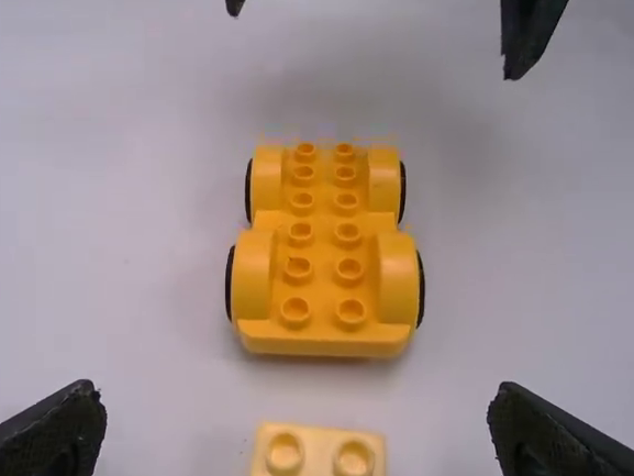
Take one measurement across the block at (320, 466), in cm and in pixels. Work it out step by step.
True size ≈ 3.1 cm
Edges: (252, 466), (385, 466)
Size in the image = 385 - 252 = 133 px
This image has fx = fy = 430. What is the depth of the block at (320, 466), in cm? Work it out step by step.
Distance from the camera = focal length · true size / size in the image = 430 · 3.1 / 133 = 10.0 cm
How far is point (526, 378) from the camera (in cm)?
13.6
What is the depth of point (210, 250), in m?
0.176
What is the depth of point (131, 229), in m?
0.185
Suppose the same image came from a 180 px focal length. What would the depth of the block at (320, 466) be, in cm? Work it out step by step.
Distance from the camera = focal length · true size / size in the image = 180 · 3.1 / 133 = 4.2 cm
